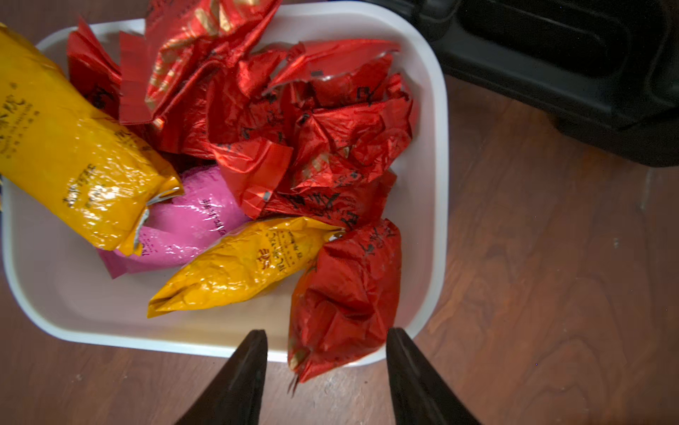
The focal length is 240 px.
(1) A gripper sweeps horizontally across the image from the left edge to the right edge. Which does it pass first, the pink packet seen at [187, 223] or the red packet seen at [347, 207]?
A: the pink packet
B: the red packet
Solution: A: the pink packet
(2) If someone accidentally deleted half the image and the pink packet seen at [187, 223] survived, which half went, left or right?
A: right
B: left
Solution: A: right
